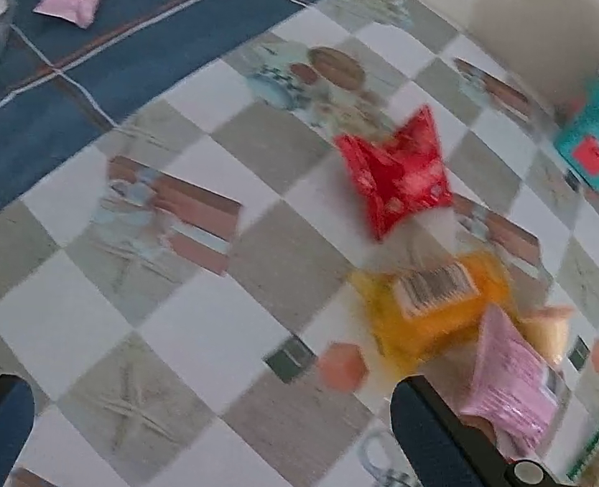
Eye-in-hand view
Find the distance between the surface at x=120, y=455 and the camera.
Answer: Roughly 194 mm.
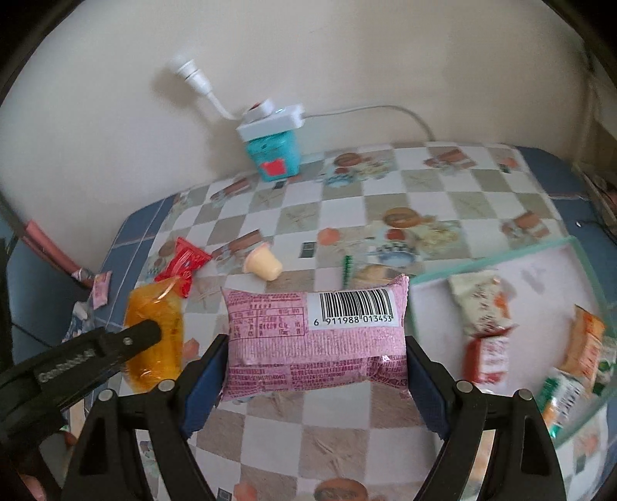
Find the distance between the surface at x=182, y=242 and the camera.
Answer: Roughly 346 mm.
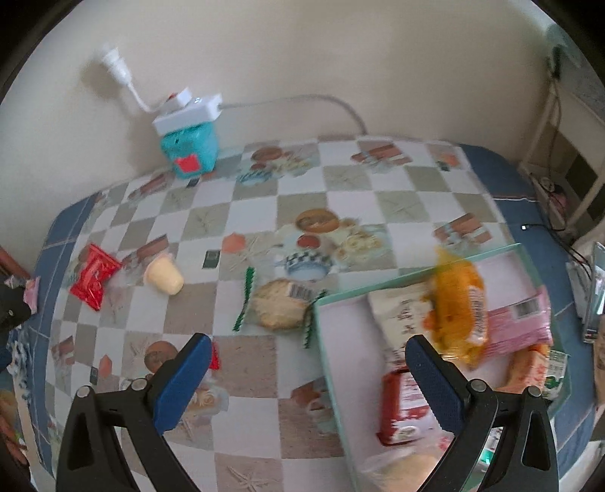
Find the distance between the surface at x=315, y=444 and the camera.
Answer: Roughly 159 mm.
